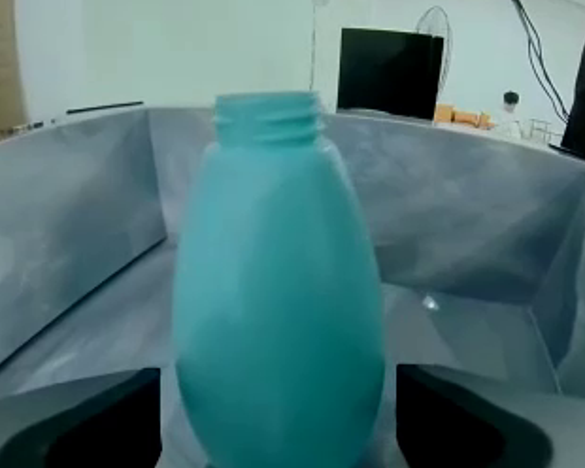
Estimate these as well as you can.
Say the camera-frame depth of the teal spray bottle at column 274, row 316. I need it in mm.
69 millimeters
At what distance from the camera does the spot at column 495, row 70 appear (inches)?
105.9 inches
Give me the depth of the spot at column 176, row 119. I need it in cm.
22.4 centimeters
